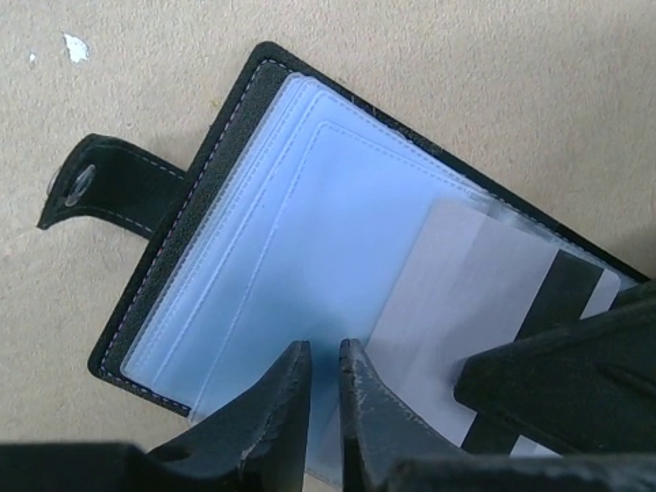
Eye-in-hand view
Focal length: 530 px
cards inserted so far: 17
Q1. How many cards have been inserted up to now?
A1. 17 cards

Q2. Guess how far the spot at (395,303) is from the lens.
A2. 0.150 m.

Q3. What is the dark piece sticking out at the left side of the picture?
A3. a strap with a snap button

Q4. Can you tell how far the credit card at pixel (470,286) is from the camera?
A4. 0.149 m.

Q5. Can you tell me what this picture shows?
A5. A black gripper is at an open dark card holder with clear plastic sleeves and a pale card with a black stripe, on a tan surface.

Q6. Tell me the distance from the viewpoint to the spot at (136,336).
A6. 0.146 m.

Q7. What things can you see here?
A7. card holder, card with black stripe, gripper fingers, tan surface

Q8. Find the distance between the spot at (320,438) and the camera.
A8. 0.154 m.

